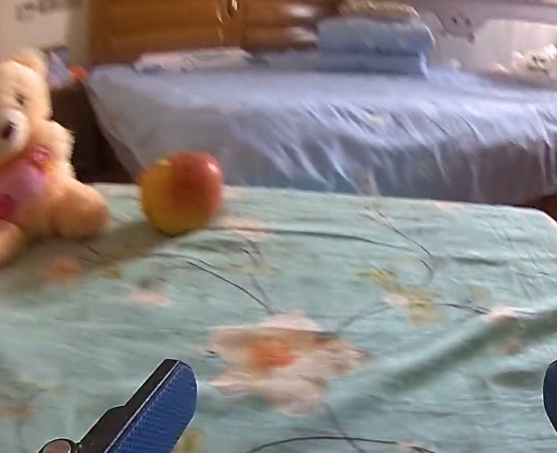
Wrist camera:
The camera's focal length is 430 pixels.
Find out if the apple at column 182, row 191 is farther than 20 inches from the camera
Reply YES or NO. NO
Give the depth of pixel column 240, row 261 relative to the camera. Somewhere near 15.7 inches.
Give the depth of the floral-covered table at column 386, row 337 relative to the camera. Close to 11.4 inches.
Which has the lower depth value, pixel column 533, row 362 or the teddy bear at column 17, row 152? Pixel column 533, row 362 is in front.
